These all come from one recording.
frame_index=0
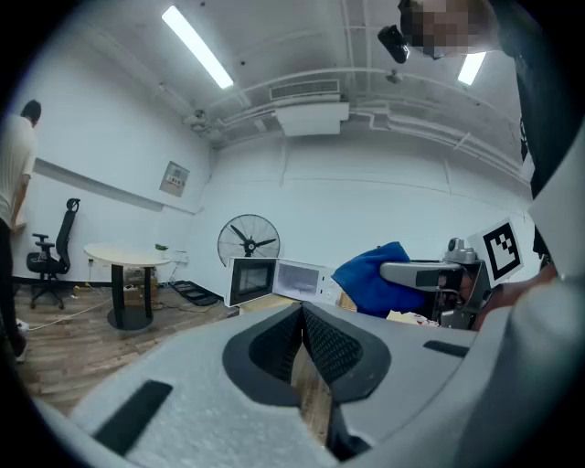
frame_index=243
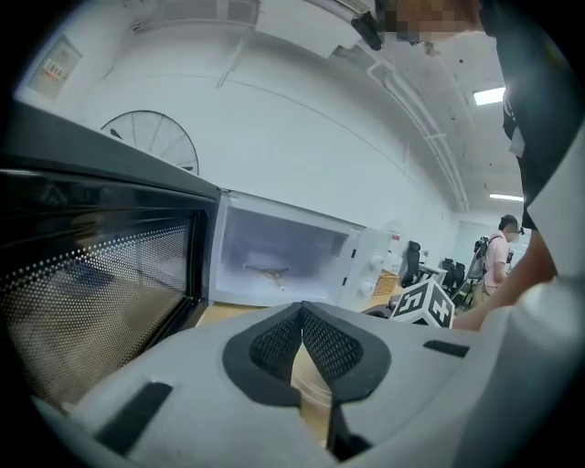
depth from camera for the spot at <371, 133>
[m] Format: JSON {"answer_m": 1.4}
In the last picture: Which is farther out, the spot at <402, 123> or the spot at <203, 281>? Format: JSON {"answer": "spot at <402, 123>"}
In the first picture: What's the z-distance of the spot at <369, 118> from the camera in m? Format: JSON {"answer_m": 1.6}
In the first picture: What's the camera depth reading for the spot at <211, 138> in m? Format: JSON {"answer_m": 2.3}
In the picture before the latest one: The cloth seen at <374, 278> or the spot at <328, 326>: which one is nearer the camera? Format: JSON {"answer": "spot at <328, 326>"}
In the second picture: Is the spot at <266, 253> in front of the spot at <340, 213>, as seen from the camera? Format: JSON {"answer": true}
